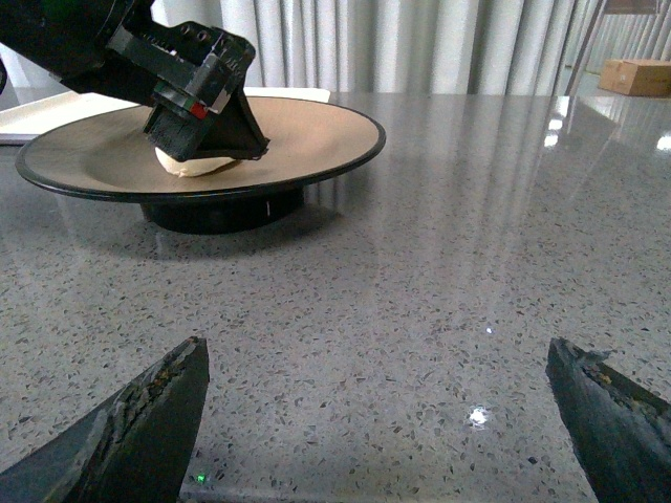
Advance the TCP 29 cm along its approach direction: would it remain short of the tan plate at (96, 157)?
no
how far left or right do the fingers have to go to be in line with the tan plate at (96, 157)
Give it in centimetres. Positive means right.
-16.8
